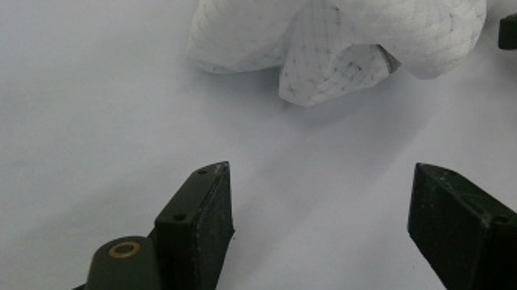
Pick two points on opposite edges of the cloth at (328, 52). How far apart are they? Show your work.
True span ≈ 12.1 cm
Endpoints: (189, 52), (468, 52)
Span in pixels = 468 − 189 = 279 px
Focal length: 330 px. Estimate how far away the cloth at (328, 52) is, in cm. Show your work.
Depth = focal length × true span / span in pixels = 330 × 12.1 / 279 = 14.3 cm
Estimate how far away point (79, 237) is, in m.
0.116
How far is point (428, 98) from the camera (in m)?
0.211
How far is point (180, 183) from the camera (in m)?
0.135
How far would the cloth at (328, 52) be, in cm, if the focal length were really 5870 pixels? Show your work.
Depth = focal length × true span / span in pixels = 5870 × 12.1 / 279 = 254.6 cm
